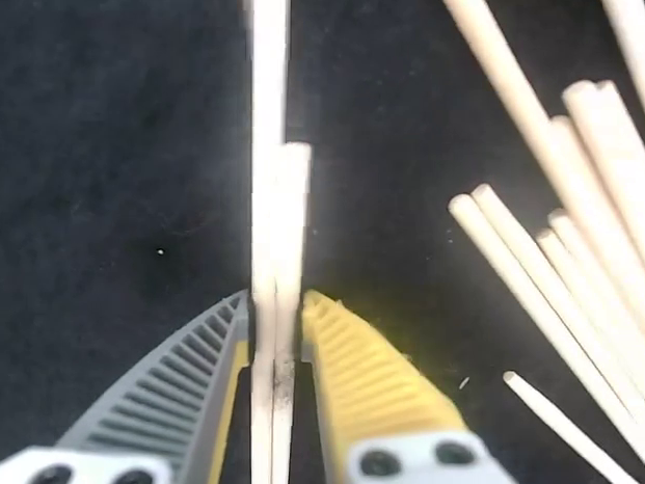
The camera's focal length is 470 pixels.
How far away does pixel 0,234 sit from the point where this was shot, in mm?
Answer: 91
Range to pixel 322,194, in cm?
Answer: 9.0
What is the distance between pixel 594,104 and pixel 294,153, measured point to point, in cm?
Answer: 5.4
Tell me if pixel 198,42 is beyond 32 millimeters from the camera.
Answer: yes
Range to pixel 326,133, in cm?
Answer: 8.5
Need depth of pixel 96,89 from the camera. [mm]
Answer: 80
